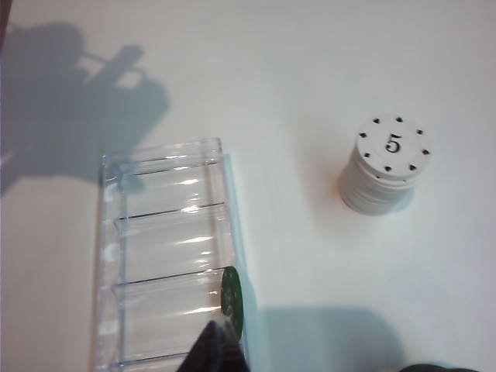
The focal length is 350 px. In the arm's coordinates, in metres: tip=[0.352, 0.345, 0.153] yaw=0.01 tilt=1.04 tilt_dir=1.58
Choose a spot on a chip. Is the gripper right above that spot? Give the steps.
Chip: at (232, 303)
Spot straight below the gripper: (236, 347)
Gap right in the picture: about -0.002 m
Gap up in the picture: about 0.018 m
Picture right, in the arm's axes = (cos(yaw), sin(yaw)) = (cos(0.01), sin(0.01)) = (1.000, 0.010)
Picture up, in the arm's axes = (-sin(yaw), cos(yaw)) = (-0.010, 1.000)
Move = gap right * picture right + gap up * picture up = -0.002 * (1.000, 0.010) + 0.018 * (-0.010, 1.000) = (-0.002, 0.018) m
Goal = tip + move = (0.352, 0.345) + (-0.002, 0.018) = (0.350, 0.363) m
Length of the move = sqrt((-0.002)^2 + 0.018^2) = 0.018 m
Lined up (within 0.02 m)? 0.018 < 0.02, so yes
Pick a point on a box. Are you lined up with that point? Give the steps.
Box: at (163, 210)
Spot straight below the gripper: (236, 347)
Gap right in the picture: about -0.052 m
Gap up in the picture: about 0.081 m
Picture right, in the arm's axes = (cos(yaw), sin(yaw)) = (cos(0.01), sin(0.01)) = (1.000, 0.010)
Picture up, in the arm's axes = (-sin(yaw), cos(yaw)) = (-0.010, 1.000)
Move = gap right * picture right + gap up * picture up = -0.052 * (1.000, 0.010) + 0.081 * (-0.010, 1.000) = (-0.053, 0.080) m
Goal = tip + move = (0.352, 0.345) + (-0.053, 0.080) = (0.299, 0.425) m
Length of the move = sqrt((-0.053)^2 + 0.080^2) = 0.096 m
Lined up (within 0.02 m)? 0.096 >= 0.02, so no
